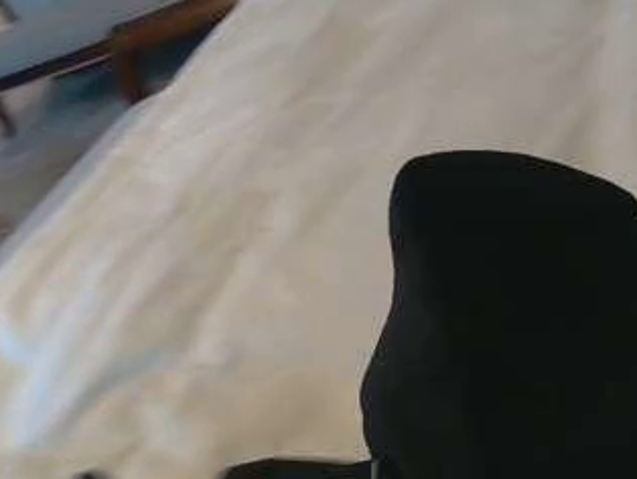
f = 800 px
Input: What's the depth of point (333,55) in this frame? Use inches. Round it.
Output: 36
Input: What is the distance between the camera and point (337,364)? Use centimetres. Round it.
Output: 51
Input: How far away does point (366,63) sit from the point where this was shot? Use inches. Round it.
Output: 34
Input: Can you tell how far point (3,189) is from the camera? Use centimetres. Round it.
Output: 335
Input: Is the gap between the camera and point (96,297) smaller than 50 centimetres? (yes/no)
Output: no
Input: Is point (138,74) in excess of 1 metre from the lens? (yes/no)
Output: yes
